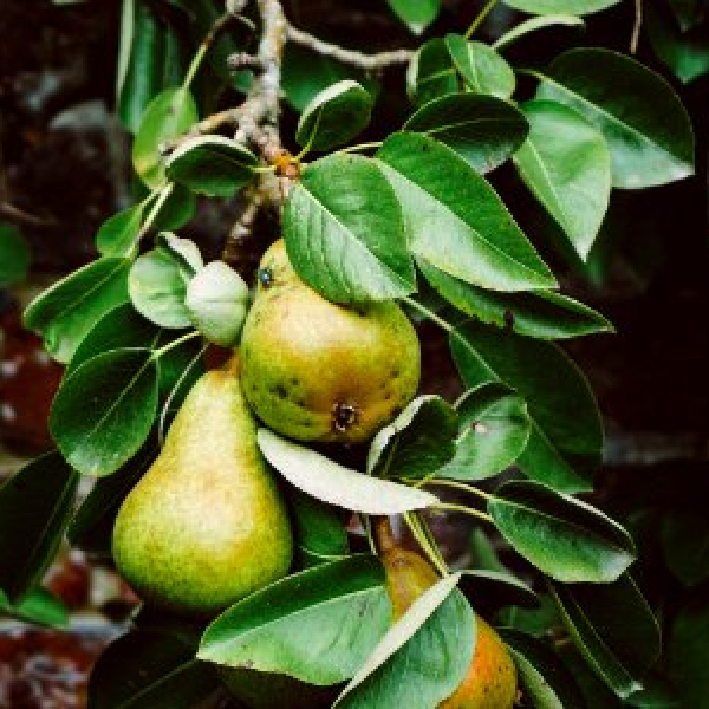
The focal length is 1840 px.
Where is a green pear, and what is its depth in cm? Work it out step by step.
Location: (204, 509)
Opposite edges: (185, 613), (230, 367)
Apparent size = √((230 - 185)² + (613 - 367)²) = 250 px
Real size ≈ 9.1 cm
Depth = focal length × real size / apparent size = 1840 × 9.1 / 250 = 67.0 cm
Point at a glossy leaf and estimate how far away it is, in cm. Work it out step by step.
Location: (306, 622)
Opposite edges: (197, 655), (386, 599)
Apparent size = √((386 - 197)² + (655 - 599)²) = 197 px
Real size ≈ 7.0 cm
Depth = focal length × real size / apparent size = 1840 × 7.0 / 197 = 65.4 cm
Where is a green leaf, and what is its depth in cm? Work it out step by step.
Location: (521, 308)
Opposite edges: (421, 272), (610, 332)
Apparent size = √((610 - 421)² + (332 - 272)²) = 198 px
Real size ≈ 7.7 cm
Depth = focal length × real size / apparent size = 1840 × 7.7 / 198 = 71.6 cm
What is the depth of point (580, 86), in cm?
82.9
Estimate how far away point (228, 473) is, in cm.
67.5
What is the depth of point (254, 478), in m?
0.679
